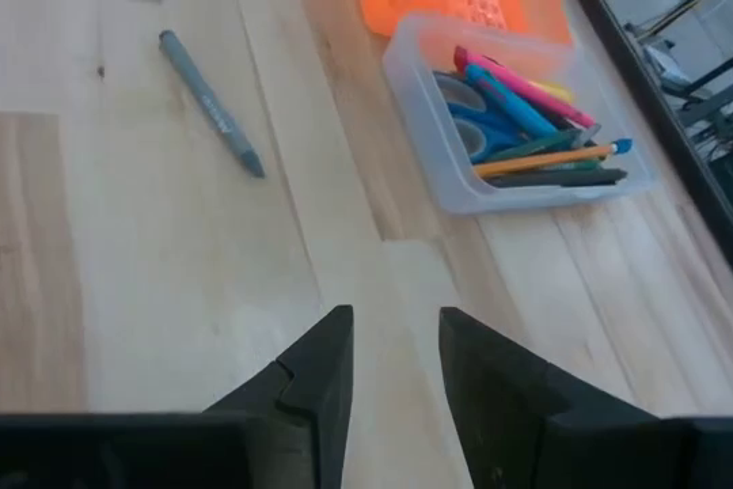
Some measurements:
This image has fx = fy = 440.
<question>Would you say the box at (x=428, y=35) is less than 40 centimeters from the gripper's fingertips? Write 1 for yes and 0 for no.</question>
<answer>1</answer>
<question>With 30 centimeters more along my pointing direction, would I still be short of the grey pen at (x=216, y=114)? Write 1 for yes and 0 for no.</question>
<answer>0</answer>
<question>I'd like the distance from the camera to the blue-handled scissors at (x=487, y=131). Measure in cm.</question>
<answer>30.0 centimeters</answer>
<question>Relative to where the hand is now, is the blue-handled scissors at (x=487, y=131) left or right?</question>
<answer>right</answer>
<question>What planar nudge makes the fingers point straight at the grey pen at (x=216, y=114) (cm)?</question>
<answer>8.0 centimeters left, 4.0 centimeters up</answer>
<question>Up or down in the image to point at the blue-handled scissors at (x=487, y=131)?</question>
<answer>up</answer>
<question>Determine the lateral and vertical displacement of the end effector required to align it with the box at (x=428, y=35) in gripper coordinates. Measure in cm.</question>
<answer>3.6 centimeters right, 8.4 centimeters up</answer>
